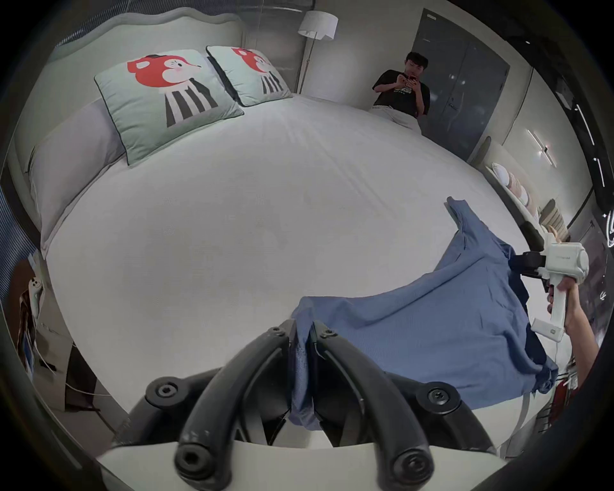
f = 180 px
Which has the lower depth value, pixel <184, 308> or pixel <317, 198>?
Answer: pixel <184, 308>
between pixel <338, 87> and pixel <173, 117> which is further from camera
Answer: pixel <338, 87>
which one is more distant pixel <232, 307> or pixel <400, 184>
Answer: pixel <400, 184>
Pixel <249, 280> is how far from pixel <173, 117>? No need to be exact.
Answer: 0.47 meters
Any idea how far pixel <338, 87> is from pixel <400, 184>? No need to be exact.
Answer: 2.48 meters
